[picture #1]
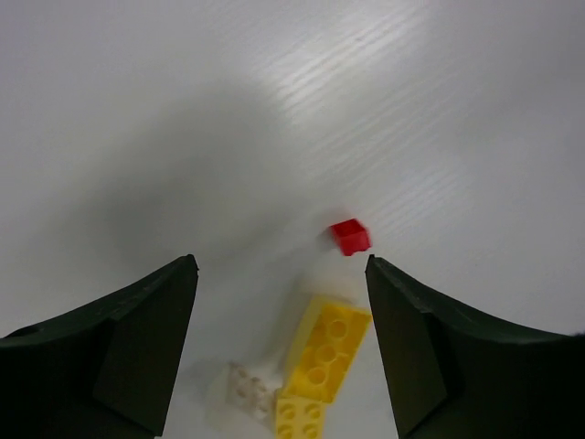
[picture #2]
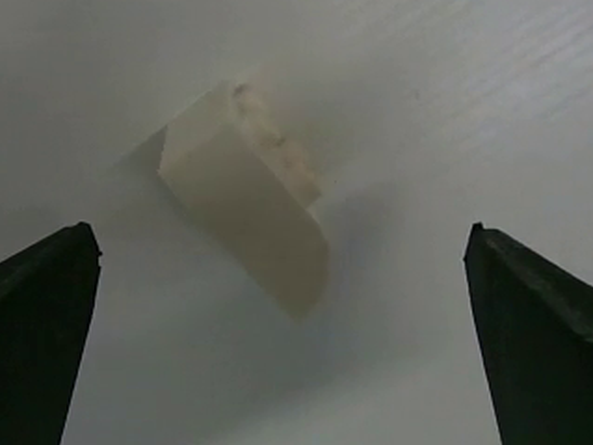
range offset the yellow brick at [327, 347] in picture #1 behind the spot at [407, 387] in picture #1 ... 10.2 cm
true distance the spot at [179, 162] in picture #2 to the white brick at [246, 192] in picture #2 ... 1.5 cm
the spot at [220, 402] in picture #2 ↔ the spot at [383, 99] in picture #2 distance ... 9.9 cm
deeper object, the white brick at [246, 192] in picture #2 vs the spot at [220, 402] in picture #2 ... The spot at [220, 402] in picture #2
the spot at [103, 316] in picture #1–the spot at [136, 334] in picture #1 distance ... 1.3 cm
